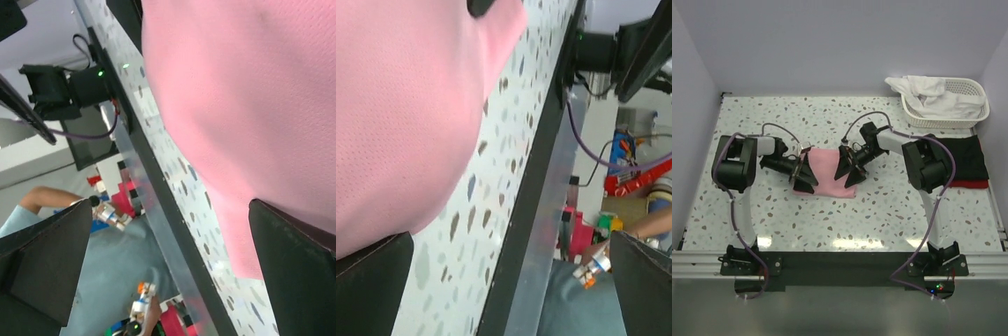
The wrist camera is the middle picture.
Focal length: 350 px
Query: What left-right shift would put the TCP in line with the pink cloth seen at (346, 99) (centimetres)?
Result: 4.1 to the left
Query: Tell me the distance from the viewpoint to the pink cloth seen at (346, 99). I need it in centimetres.
Result: 9.4
